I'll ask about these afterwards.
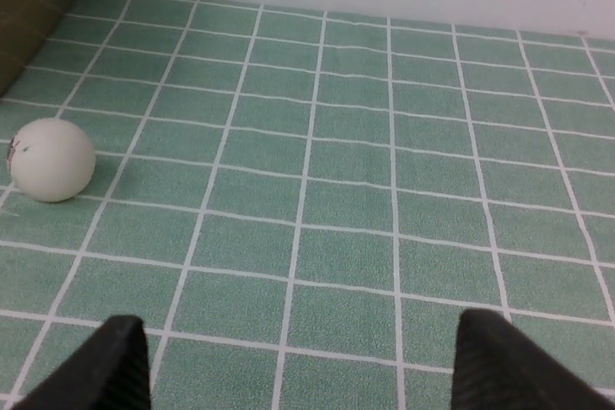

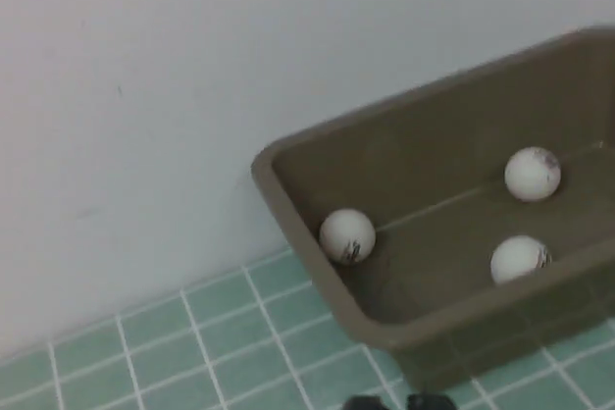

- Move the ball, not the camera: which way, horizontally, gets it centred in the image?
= left
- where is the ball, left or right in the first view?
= left
